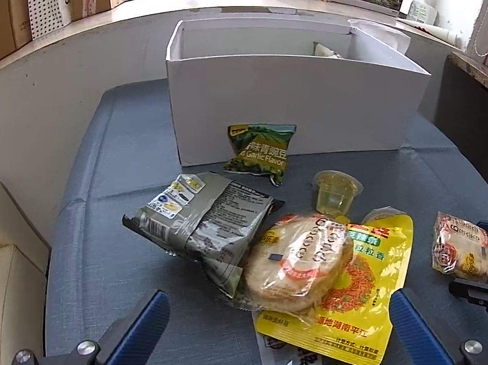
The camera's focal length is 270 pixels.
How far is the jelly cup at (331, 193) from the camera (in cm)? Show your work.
Physical size ≈ 3.8 cm
Edges: (315, 187), (353, 202)
Size in pixels = √((353 − 315)² + (202 − 187)²) = 41 px
Depth = focal length × physical size / size in pixels = 270 × 3.8 / 41 = 25.0 cm
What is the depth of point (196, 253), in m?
0.166
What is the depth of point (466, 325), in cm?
19.0
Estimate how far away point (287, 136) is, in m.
0.261
